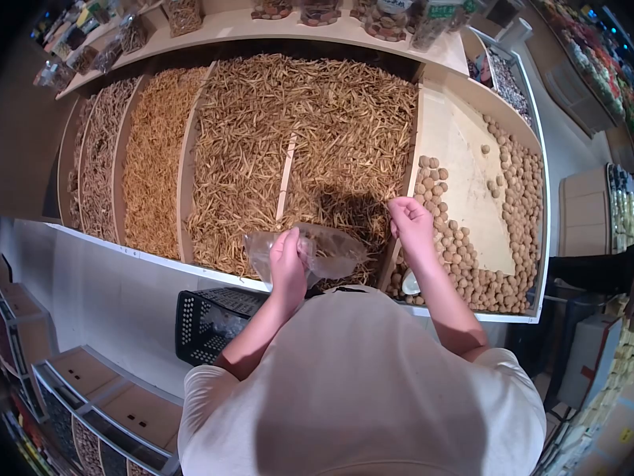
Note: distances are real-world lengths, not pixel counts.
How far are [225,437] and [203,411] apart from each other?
0.237 ft

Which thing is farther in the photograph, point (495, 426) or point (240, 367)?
point (240, 367)

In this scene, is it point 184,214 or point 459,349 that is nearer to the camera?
point 459,349

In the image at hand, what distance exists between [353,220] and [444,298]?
0.976ft

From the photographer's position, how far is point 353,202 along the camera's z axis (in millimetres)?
588

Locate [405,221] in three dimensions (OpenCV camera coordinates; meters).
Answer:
(0.157, -0.030, 0.413)

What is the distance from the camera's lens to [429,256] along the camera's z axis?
397 millimetres

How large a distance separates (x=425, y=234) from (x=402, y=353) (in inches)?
8.56

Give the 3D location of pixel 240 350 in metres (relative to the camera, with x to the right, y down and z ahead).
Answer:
(-0.144, 0.205, 0.396)

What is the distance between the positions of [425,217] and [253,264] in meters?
0.44

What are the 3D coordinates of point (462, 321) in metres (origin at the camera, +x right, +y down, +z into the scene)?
(0.271, 0.153, 0.375)

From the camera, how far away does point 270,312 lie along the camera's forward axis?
403 millimetres

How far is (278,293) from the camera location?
1.322 ft

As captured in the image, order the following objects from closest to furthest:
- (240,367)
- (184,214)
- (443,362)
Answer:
(443,362)
(240,367)
(184,214)

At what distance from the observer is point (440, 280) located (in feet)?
1.29

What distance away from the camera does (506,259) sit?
67.8cm

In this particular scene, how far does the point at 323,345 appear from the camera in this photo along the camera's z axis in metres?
0.31

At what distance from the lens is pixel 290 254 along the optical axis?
0.40 meters

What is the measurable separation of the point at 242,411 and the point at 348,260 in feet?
1.21

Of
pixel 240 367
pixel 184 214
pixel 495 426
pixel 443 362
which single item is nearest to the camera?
pixel 495 426

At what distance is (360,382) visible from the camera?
23.6cm

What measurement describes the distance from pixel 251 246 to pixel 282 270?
235 millimetres

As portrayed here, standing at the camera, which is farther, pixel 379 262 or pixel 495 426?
pixel 379 262
